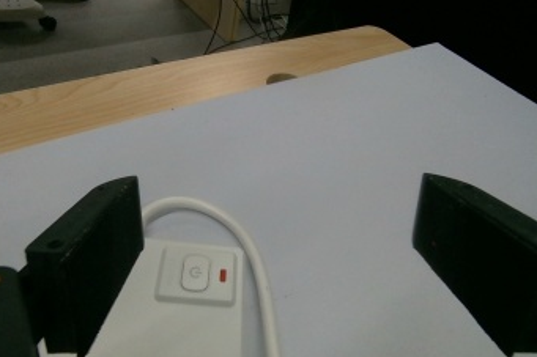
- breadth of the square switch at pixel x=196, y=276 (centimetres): 3.8
